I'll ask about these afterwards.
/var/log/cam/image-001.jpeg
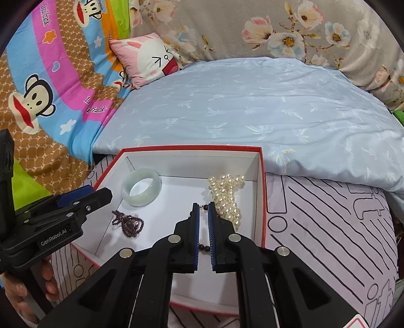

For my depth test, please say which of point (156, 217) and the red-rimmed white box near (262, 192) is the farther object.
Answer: point (156, 217)
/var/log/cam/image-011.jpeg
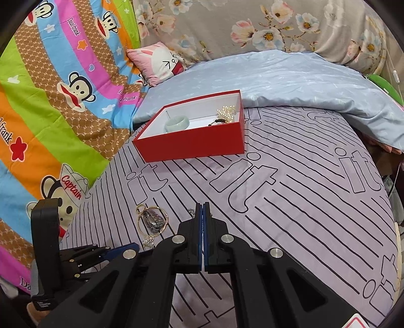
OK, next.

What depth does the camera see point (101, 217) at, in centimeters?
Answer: 27.1cm
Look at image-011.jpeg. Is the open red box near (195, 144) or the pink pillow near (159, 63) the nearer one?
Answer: the open red box
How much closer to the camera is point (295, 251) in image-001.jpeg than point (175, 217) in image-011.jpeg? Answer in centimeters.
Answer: 8.9cm
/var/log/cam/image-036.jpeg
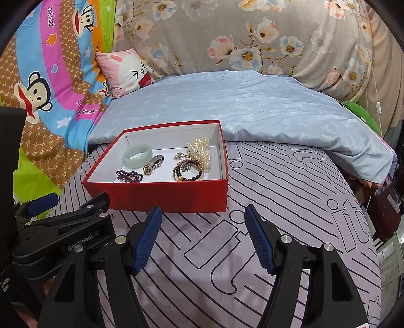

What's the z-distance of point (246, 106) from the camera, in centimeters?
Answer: 46.8cm
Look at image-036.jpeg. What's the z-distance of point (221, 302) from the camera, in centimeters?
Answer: 12.9cm
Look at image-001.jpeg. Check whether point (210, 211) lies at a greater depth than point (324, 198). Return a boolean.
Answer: false
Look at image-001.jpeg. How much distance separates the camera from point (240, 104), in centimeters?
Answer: 34.4cm
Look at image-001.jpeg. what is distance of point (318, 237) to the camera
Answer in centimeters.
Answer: 14.5cm
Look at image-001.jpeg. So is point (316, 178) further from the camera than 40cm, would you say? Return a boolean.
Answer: false
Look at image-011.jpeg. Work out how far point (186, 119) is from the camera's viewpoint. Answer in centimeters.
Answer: 41.5cm
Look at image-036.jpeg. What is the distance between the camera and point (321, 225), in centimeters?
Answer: 17.7cm
